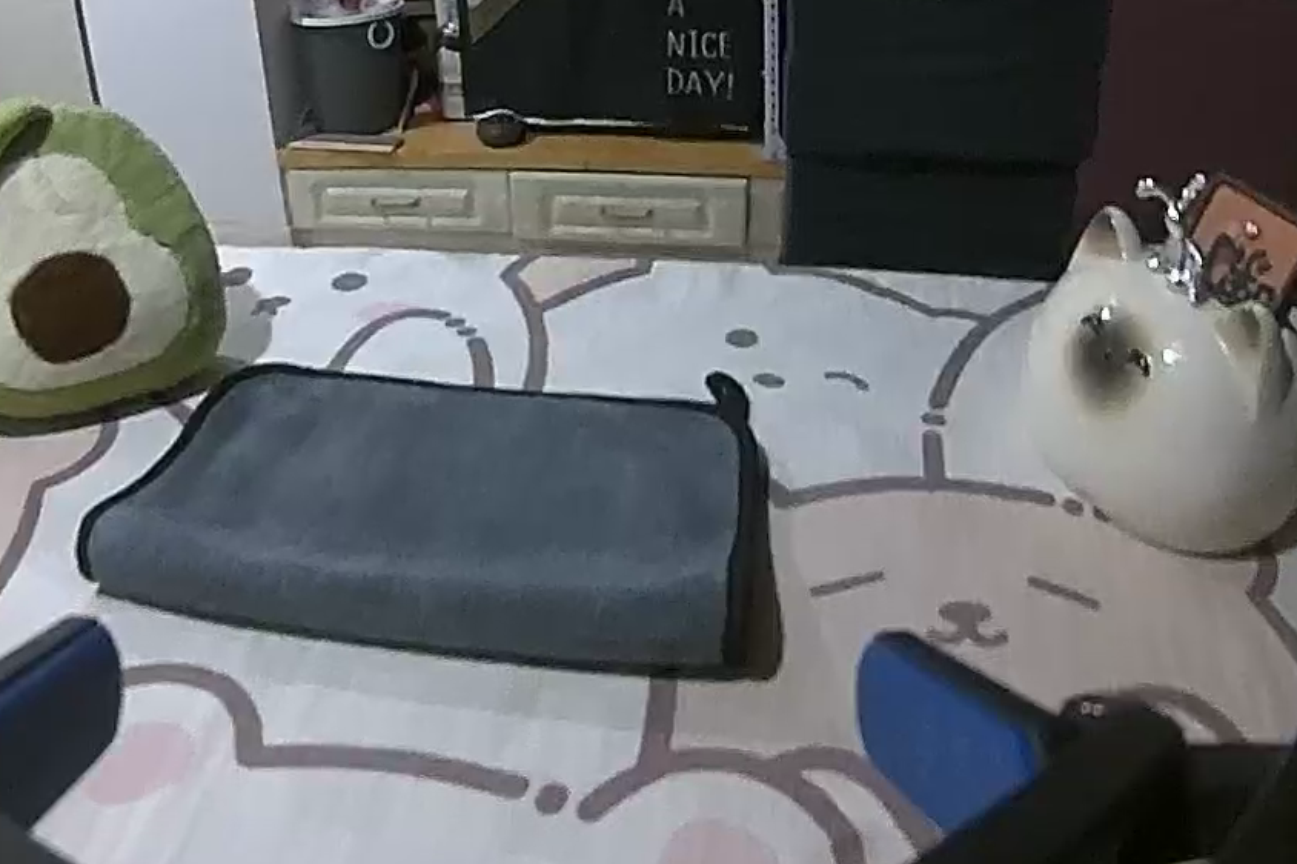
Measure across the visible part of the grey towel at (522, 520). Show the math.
Actual size ≈ 30.5 cm
Edge pixels: (95, 510), (763, 526)
Size in pixels = √((763 − 95)² + (526 − 510)²) = 668 px
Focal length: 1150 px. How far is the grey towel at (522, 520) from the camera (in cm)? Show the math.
Distance = focal length × actual size / size in pixels = 1150 × 30.5 / 668 = 52.5 cm
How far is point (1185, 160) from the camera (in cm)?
170.5
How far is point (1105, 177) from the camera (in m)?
1.75
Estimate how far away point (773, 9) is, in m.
2.08
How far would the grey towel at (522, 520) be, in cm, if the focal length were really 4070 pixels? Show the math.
Distance = focal length × actual size / size in pixels = 4070 × 30.5 / 668 = 185.8 cm
